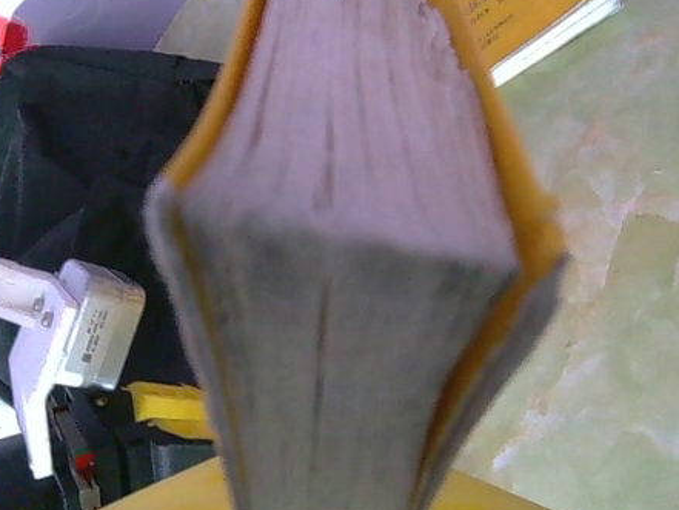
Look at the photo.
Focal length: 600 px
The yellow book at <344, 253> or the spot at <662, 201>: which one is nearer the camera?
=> yellow book at <344, 253>
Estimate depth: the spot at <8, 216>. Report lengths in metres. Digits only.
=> 0.434
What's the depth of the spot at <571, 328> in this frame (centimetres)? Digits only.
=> 27.3
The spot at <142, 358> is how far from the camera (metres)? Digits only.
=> 0.376
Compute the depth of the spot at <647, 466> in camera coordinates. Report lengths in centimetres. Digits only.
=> 24.7
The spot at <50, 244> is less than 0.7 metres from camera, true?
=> Yes
